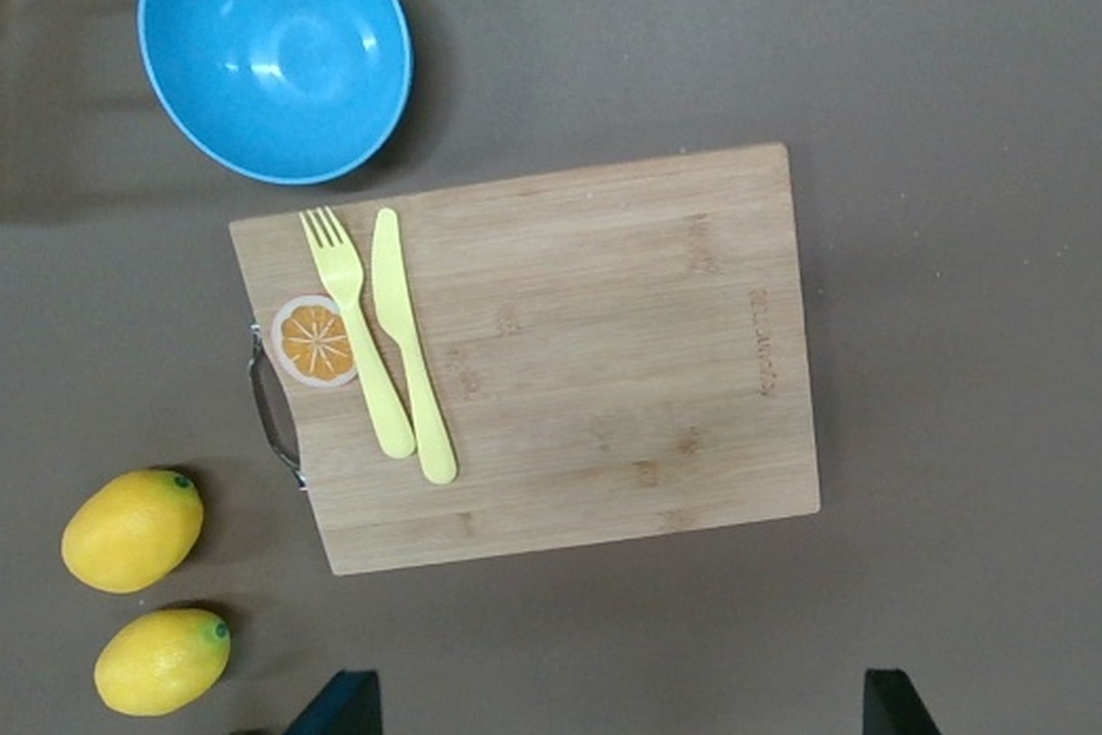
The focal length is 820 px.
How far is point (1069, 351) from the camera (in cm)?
52.4
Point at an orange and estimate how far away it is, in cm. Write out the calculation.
Location: (311, 343)
Opposite edges: (297, 296), (320, 387)
Size in pixels = sqrt((320 - 297)^2 + (387 - 296)^2) = 94 px
Physical size ≈ 5.6 cm
Depth = focal length * physical size / size in pixels = 820 * 5.6 / 94 = 48.9 cm
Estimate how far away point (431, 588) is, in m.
0.563
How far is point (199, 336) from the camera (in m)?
0.507
